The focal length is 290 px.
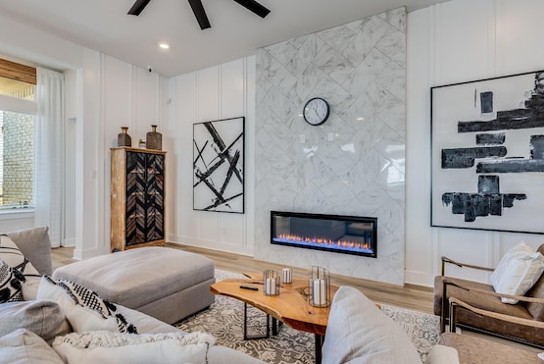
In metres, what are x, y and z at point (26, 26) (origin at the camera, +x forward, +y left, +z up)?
(3.82, 3.15, 2.00)

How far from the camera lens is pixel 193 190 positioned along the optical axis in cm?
529

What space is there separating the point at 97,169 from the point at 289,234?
317 cm

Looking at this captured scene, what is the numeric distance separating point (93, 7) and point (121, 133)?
6.04ft

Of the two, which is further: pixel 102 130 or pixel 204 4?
pixel 102 130

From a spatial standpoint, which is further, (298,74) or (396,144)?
(298,74)

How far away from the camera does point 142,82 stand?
526 cm

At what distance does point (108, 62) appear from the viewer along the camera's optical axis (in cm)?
475

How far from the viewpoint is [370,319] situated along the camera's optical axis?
0.83m

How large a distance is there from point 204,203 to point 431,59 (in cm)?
390

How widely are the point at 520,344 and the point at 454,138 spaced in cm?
200

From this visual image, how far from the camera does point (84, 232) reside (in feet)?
14.6

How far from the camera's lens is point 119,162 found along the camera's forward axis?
4634mm

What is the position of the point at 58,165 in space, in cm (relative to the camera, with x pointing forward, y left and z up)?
(518, 375, 29)

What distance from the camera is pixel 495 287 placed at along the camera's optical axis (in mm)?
2135

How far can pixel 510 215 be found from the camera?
9.50 ft

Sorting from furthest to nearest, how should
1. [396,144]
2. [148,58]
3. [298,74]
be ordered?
[148,58]
[298,74]
[396,144]

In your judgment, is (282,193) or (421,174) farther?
(282,193)

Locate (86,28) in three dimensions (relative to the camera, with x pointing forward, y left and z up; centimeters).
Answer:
(388, 242, 199)

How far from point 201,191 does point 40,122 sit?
114 inches

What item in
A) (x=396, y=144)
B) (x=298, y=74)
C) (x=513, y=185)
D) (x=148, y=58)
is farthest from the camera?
(x=148, y=58)

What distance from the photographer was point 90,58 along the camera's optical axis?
14.8 ft

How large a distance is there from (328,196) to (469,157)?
158 centimetres
